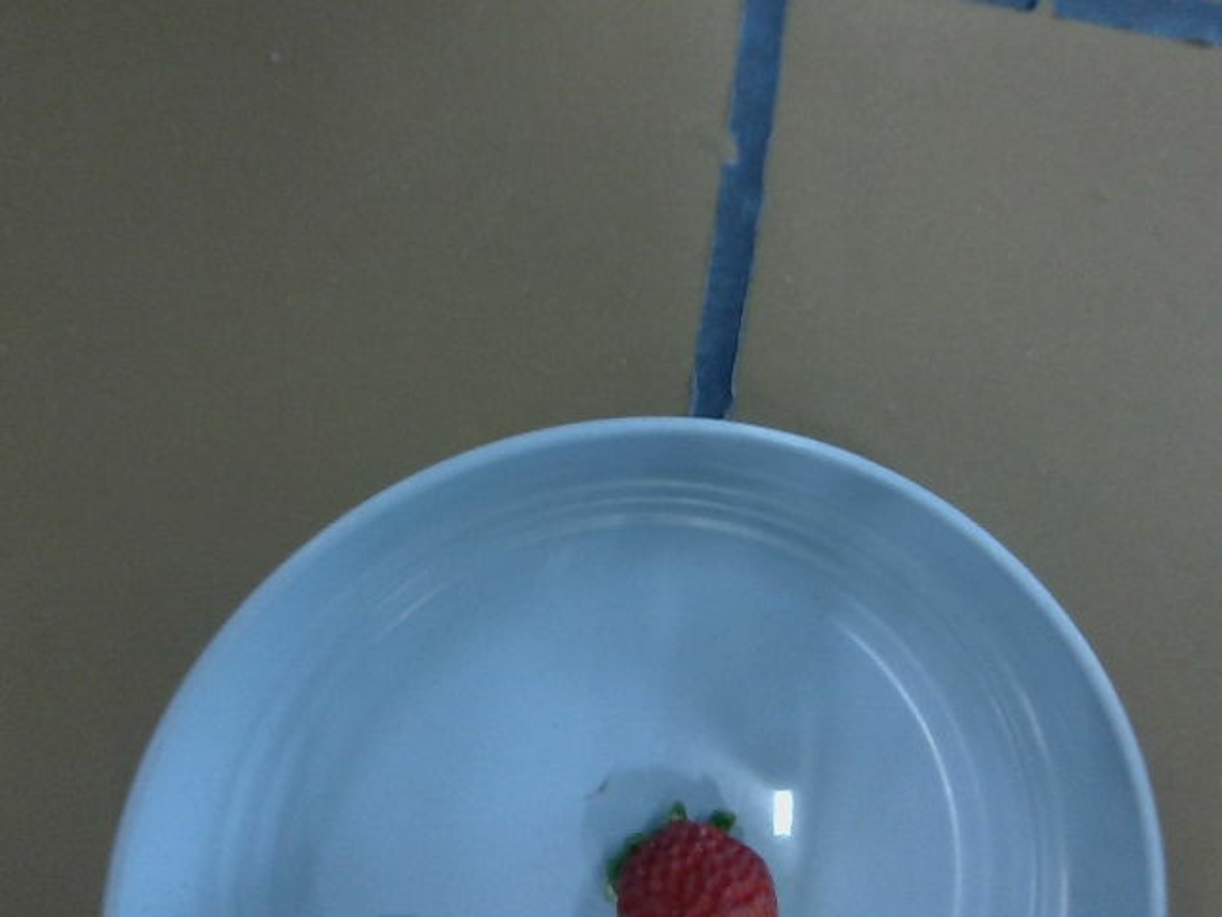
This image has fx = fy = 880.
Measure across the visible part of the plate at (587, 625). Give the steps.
Physical span ≈ 16.7 cm
Edges: (195, 667), (1100, 667)
Apparent span = 1100 - 195 = 905 px
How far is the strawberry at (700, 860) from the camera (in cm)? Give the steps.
Physical span ≈ 3.1 cm
Edges: (613, 860), (762, 860)
Apparent span = 762 - 613 = 149 px
Depth = focal length * physical span / apparent span = 880 * 3.1 / 149 = 18.3 cm
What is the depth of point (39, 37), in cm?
17.5
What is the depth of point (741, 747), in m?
0.19
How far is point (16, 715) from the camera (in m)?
0.18
